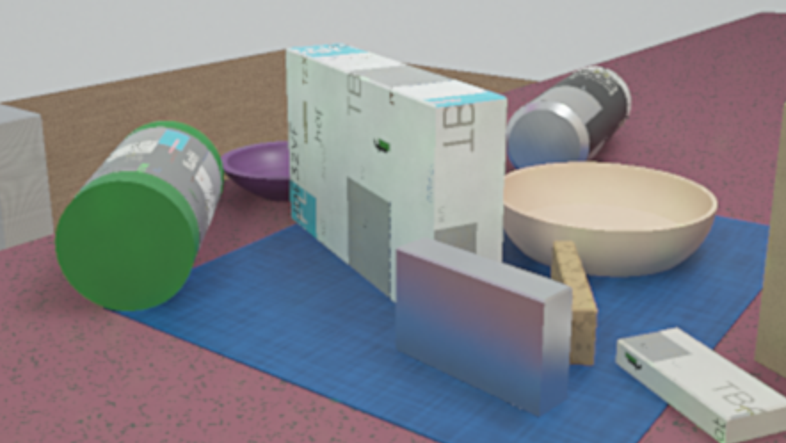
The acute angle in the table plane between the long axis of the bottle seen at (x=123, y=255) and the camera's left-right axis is 87 deg.
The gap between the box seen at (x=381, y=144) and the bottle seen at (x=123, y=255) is 0.04 m.
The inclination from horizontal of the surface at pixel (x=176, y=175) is 39 deg.
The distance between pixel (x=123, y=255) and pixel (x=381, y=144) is 0.12 m.
